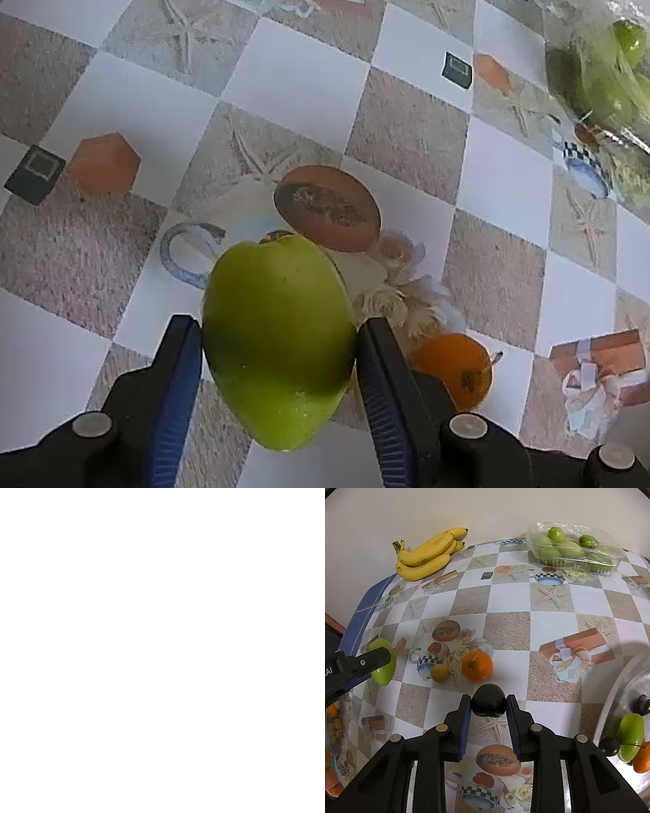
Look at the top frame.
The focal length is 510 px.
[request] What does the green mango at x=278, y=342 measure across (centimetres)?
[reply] 3.5 cm
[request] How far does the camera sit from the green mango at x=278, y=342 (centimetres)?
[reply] 10.9 cm
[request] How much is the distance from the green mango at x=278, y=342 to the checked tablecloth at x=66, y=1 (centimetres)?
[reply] 22.0 cm
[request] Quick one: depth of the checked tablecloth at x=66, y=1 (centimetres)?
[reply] 24.2 cm
